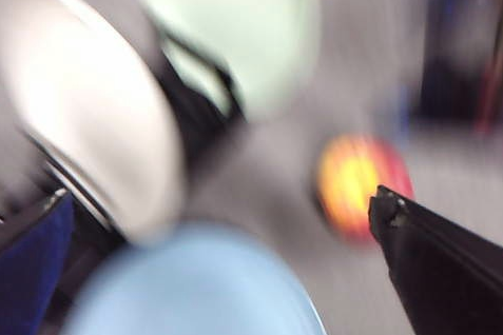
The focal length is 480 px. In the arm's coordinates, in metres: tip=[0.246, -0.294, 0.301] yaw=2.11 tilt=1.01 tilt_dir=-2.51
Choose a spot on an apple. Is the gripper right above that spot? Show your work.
Apple: pixel (356, 181)
Spot straight below the gripper: below the image
Error right in the image ~ 0.070 m
Error up in the image ~ 0.118 m
Image right, in the arm's axes = (cos(yaw), sin(yaw)) = (cos(2.11), sin(2.11)) = (-0.513, 0.858)
Image up, in the arm's axes = (-sin(yaw), cos(yaw)) = (-0.858, -0.513)
Move = error right * image right + error up * image up = 0.070 * (-0.513, 0.858) + 0.118 * (-0.858, -0.513) = (-0.137, 0.000) m
Goal = tip + move = (0.246, -0.294) + (-0.137, 0.000) = (0.109, -0.294) m
Length of the move = sqrt((-0.137)**2 + 0.000**2) = 0.137 m
Lined up (within 0.02 m)? 0.137 >= 0.02, so no
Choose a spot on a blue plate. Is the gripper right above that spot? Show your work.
Blue plate: pixel (193, 295)
Spot straight below the gripper: below the image
Error right in the image ~ -0.069 m
Error up in the image ~ 0.059 m
Image right, in the arm's axes = (cos(yaw), sin(yaw)) = (cos(2.11), sin(2.11)) = (-0.513, 0.858)
Image up, in the arm's axes = (-sin(yaw), cos(yaw)) = (-0.858, -0.513)
Move = error right * image right + error up * image up = -0.069 * (-0.513, 0.858) + 0.059 * (-0.858, -0.513) = (-0.015, -0.089) m
Goal = tip + move = (0.246, -0.294) + (-0.015, -0.089) = (0.231, -0.383) m
Length of the move = sqrt((-0.015)**2 + (-0.089)**2) = 0.090 m
Lined up (within 0.02 m)? 0.090 >= 0.02, so no
